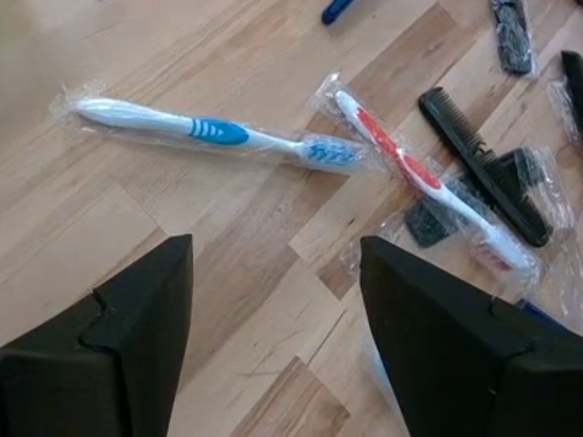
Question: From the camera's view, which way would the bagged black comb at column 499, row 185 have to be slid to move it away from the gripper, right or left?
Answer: Right

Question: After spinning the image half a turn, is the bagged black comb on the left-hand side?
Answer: Yes

